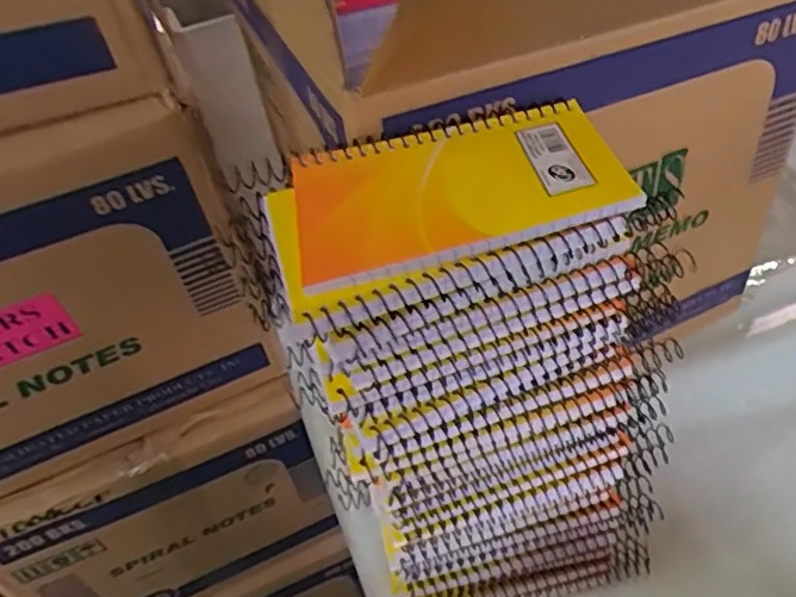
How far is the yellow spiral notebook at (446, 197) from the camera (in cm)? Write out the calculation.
Edges: (298, 267), (638, 186)
Real size ≈ 14.1 cm
Size in the image = √((638 − 298)² + (267 − 186)²) = 350 px
Focal length ≈ 690 px
Depth = focal length × real size / size in the image = 690 × 14.1 / 350 = 27.8 cm
